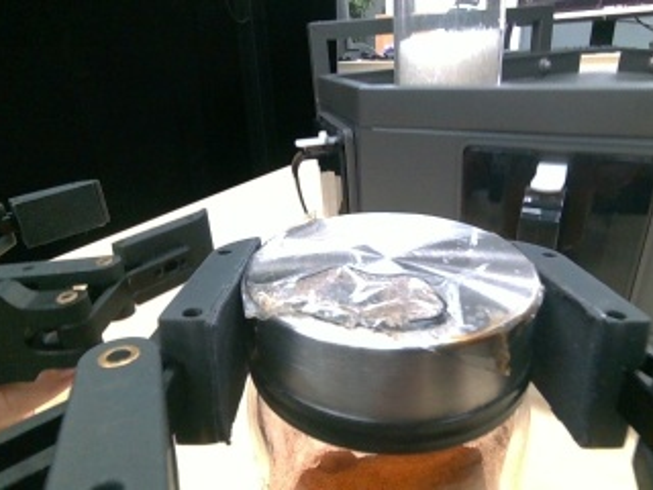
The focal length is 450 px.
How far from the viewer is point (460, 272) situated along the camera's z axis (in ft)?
0.280

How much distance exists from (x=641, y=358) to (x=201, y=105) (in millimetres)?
1495

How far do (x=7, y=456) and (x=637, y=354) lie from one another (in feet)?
0.322

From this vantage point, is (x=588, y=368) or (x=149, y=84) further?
(x=149, y=84)

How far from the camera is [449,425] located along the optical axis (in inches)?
2.81

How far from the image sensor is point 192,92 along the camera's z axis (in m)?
1.385

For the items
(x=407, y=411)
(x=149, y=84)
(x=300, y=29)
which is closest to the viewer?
(x=407, y=411)

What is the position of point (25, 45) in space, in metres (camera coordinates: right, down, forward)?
(-0.655, -0.434, 0.985)

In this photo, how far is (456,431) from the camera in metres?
0.072

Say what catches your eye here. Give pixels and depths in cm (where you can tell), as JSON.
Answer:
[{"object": "shiny metal lid", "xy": [390, 276], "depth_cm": 8.4}, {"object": "white jar", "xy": [445, 47]}]

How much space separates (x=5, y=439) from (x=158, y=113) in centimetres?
136.3

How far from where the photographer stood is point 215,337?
74mm

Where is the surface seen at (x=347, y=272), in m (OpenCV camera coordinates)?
(0.004, 0.005, 0.086)

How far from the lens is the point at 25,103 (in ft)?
3.271

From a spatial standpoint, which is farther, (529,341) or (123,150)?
(123,150)

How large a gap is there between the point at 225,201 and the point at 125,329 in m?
0.302

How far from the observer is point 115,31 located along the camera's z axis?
115.3 centimetres

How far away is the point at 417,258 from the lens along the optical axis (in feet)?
0.297
